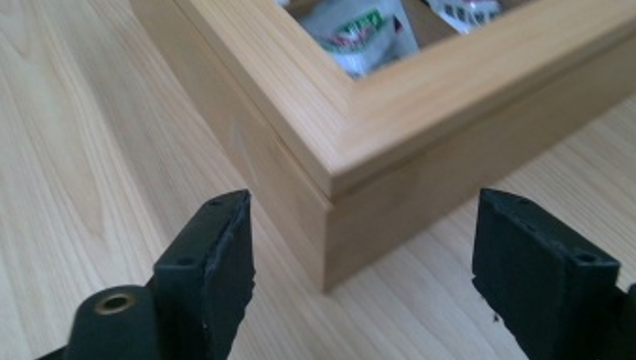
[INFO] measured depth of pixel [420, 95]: 4.4 inches
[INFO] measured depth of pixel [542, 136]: 7.4 inches
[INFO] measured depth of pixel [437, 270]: 7.0 inches
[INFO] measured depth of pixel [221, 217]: 3.4 inches
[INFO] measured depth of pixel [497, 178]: 7.8 inches
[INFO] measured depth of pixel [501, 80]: 4.6 inches
